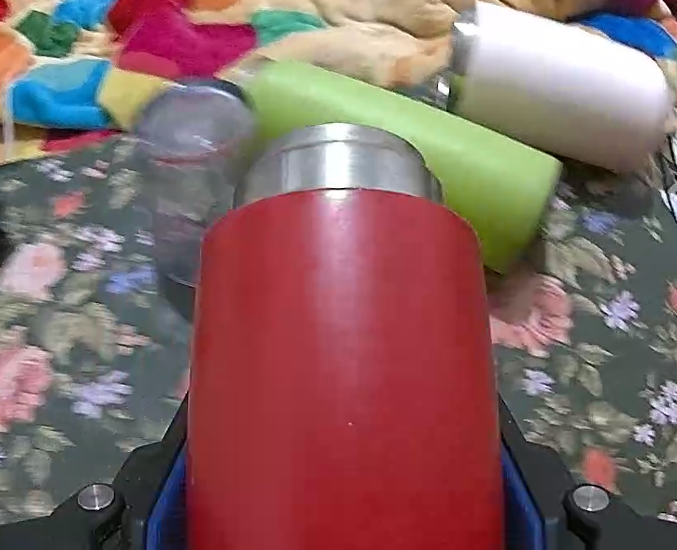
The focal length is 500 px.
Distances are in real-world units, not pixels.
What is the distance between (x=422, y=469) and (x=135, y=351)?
0.635 feet

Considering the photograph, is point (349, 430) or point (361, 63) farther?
point (361, 63)

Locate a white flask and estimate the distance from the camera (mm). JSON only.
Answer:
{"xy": [557, 89], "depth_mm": 255}

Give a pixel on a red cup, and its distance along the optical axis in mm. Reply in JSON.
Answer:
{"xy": [344, 463], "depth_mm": 71}

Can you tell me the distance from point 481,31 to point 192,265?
201 mm

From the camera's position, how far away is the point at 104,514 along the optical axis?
0.07m

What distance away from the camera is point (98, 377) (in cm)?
22.2

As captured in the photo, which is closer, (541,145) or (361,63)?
(541,145)

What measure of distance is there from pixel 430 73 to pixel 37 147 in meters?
0.44

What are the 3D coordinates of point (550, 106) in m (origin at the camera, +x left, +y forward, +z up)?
(-0.123, 0.261, 0.097)

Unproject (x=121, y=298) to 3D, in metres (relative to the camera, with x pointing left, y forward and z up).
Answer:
(0.113, 0.245, -0.012)

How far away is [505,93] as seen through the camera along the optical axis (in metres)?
0.26

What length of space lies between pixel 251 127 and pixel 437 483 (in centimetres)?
16.9

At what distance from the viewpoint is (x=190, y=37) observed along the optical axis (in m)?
0.51

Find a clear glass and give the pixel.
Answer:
[193, 172]

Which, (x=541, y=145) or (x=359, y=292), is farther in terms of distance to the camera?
(x=541, y=145)

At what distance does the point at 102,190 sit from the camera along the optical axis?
0.28 meters

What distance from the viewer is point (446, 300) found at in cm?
8.6

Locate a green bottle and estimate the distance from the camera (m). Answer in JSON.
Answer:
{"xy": [472, 171], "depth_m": 0.223}

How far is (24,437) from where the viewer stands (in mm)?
203

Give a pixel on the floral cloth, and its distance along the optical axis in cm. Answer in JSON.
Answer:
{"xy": [33, 382], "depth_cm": 21.9}

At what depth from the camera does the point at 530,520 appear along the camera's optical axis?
74 mm
